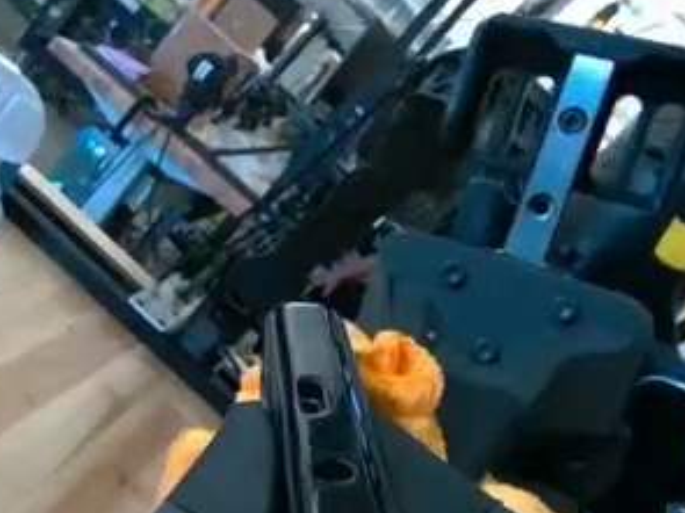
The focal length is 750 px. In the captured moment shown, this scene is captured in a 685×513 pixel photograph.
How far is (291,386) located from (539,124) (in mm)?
121

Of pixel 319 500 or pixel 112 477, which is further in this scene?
pixel 112 477

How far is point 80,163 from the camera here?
2.389 meters

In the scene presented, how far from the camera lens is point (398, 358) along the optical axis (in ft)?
0.464

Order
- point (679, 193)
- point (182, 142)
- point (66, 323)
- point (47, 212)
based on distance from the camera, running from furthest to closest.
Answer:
point (182, 142), point (47, 212), point (66, 323), point (679, 193)

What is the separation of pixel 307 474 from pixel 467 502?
1.7 cm

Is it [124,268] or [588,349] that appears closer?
[588,349]

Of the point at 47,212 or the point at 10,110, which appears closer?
the point at 10,110

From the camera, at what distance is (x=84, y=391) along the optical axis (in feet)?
1.915

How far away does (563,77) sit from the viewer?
0.631 feet

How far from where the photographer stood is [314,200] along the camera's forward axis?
641mm

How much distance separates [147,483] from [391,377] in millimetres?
461

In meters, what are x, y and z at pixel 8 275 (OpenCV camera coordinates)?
(-0.299, 0.016, 0.641)

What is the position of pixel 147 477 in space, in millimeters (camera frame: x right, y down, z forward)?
(-149, 169, 553)

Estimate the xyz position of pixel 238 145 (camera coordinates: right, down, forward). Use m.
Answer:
(-0.327, -0.341, 2.331)

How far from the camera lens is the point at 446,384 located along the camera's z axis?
16.7 centimetres

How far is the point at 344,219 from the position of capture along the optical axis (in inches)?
24.31

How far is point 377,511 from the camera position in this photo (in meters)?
0.076

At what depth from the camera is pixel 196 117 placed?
218.8 cm

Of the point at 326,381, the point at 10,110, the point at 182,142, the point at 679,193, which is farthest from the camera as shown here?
the point at 182,142

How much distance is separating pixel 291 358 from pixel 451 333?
7.2 centimetres

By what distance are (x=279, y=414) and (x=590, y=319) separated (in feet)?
0.319

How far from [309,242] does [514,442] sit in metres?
0.479
